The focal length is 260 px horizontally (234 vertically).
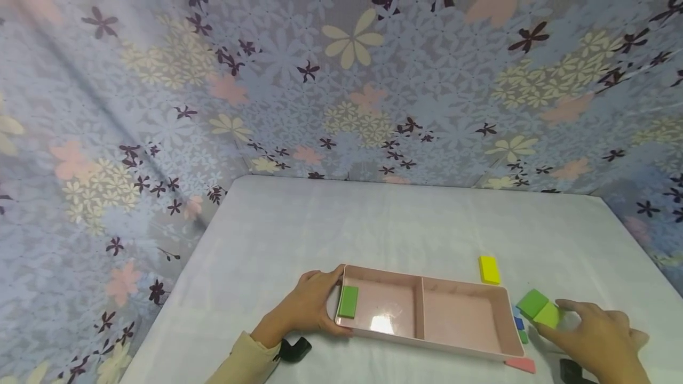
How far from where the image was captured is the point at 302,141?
61.0 cm

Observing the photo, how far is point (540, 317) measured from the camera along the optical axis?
46.9 cm

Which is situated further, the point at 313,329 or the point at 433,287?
the point at 433,287

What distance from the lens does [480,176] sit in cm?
66.8

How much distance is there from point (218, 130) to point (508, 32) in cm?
59.1

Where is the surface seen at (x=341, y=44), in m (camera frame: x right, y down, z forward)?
(0.012, -0.250, 0.396)

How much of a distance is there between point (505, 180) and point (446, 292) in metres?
0.374

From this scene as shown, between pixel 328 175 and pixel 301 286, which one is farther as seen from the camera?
pixel 328 175

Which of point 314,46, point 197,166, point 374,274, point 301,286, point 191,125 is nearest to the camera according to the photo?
point 314,46

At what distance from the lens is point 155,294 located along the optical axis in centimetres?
54.8

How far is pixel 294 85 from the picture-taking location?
18.62 inches

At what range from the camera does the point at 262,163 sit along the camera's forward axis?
0.730 meters

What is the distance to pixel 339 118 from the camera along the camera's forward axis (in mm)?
526

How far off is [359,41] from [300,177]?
44.8 cm

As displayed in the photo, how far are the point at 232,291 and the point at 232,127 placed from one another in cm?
40.5

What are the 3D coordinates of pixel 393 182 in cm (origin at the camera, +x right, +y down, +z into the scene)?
(16.7, -2.7, 72.6)

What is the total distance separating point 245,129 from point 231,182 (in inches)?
8.68

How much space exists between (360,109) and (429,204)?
347mm

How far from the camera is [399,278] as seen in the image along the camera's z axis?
0.526 meters

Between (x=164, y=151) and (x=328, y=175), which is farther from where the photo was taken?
(x=328, y=175)

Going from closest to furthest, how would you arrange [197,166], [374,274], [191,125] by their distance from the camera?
[374,274]
[191,125]
[197,166]

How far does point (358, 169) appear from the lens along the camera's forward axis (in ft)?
2.261

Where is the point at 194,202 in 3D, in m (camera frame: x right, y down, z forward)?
(-0.365, 0.031, 0.675)
